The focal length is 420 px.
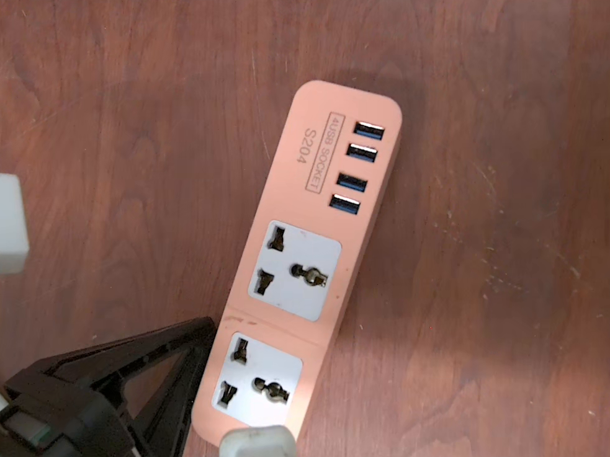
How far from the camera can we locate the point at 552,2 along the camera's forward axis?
21.6cm

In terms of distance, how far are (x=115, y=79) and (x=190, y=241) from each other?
4.26 inches

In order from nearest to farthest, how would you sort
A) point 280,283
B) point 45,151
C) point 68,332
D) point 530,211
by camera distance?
point 280,283
point 530,211
point 68,332
point 45,151

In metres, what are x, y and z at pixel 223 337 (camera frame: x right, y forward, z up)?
(-0.037, 0.181, -0.046)

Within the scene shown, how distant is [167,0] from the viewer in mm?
257

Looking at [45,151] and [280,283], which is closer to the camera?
[280,283]

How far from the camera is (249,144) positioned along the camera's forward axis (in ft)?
0.768

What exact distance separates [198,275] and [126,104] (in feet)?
0.357

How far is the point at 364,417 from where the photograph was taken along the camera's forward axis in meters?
0.199

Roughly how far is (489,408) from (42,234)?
262 millimetres

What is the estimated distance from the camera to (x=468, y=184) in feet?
0.691

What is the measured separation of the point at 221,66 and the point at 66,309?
0.160 metres

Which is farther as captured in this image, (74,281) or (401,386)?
(74,281)

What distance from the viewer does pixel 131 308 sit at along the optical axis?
0.748ft

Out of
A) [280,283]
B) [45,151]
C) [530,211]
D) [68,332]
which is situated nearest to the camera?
[280,283]

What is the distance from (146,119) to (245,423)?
0.171 metres

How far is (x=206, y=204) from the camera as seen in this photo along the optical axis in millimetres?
232

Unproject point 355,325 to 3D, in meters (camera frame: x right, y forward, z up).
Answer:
(0.024, 0.207, -0.045)

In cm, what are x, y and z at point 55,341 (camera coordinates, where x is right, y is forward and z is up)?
(-14.8, 23.2, -6.3)

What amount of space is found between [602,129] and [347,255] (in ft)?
0.424

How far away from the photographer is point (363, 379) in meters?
0.202

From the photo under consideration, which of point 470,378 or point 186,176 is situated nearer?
point 470,378

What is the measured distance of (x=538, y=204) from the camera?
203 mm
